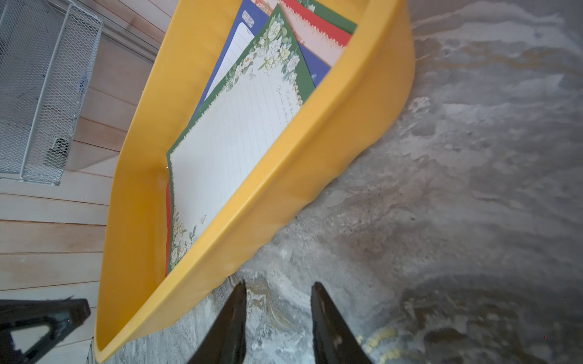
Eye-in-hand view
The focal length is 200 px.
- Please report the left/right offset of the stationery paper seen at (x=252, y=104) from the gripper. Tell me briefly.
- For the stationery paper seen at (x=252, y=104): 0.027 metres left.
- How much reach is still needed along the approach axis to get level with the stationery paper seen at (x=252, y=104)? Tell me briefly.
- Roughly 0.126 metres ahead of the tips.
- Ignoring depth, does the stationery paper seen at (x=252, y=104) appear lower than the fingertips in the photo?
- No.
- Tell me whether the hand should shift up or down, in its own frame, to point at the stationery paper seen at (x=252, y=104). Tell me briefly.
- Shift up.
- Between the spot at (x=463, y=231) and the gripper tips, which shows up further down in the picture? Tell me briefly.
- In the picture, the gripper tips appear further down.
